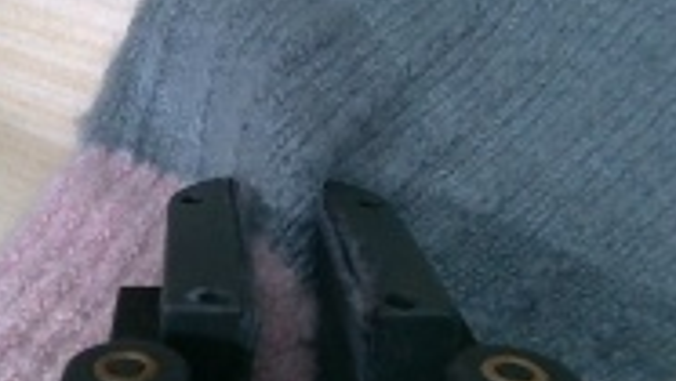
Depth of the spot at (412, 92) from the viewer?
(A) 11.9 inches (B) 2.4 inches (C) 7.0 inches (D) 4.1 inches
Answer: D
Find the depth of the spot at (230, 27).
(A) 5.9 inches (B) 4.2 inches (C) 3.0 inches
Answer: B
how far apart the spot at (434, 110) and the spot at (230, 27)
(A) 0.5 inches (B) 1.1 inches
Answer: B
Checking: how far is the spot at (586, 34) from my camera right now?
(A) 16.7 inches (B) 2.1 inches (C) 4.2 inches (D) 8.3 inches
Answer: C
